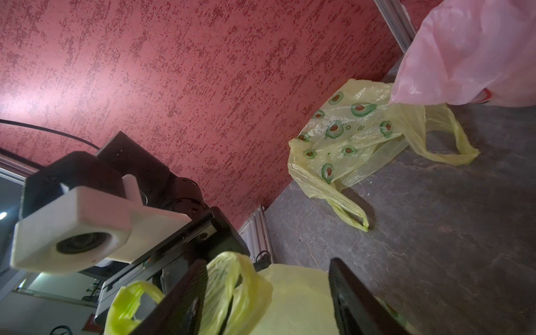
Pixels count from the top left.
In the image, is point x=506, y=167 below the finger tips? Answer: No.
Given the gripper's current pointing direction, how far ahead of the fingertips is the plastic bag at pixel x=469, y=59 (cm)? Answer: About 25.5 centimetres.
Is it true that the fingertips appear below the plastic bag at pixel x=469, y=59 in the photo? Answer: Yes.
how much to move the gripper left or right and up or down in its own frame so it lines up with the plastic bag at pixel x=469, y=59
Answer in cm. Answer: Right by 30.3 centimetres, up by 9.3 centimetres.
